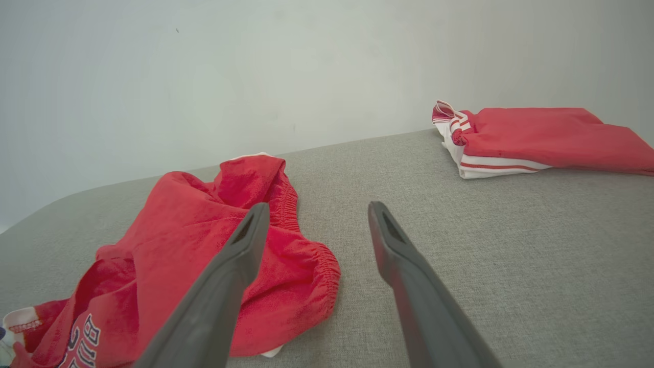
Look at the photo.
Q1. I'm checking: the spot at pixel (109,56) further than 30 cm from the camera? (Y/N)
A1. Y

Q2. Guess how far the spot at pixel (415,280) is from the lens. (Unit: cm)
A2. Approx. 7.6 cm

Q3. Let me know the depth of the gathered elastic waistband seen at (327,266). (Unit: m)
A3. Approx. 0.172 m

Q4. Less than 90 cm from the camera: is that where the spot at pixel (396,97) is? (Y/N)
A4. Y

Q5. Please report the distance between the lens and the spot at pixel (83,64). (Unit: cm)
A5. Approx. 55.1 cm

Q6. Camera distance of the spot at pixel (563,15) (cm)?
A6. Approx. 45.7 cm

